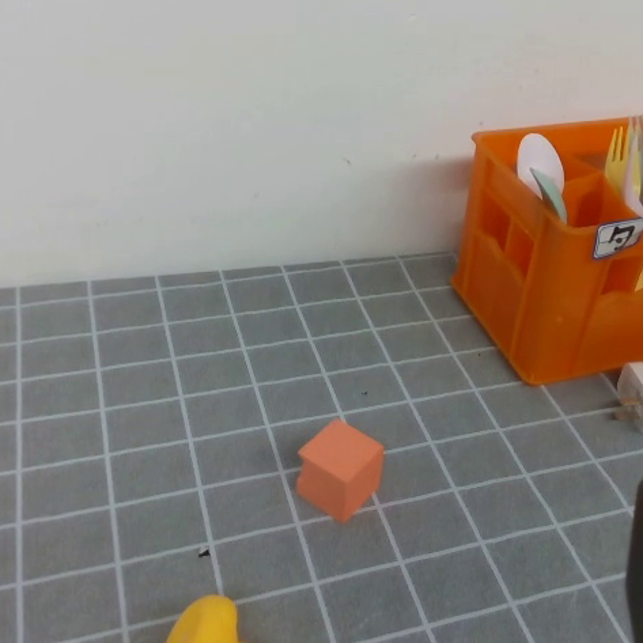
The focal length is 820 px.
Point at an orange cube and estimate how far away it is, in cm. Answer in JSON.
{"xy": [343, 460], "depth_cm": 47.3}
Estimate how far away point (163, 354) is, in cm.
58.6
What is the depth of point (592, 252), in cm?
51.9
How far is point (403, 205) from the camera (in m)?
0.689
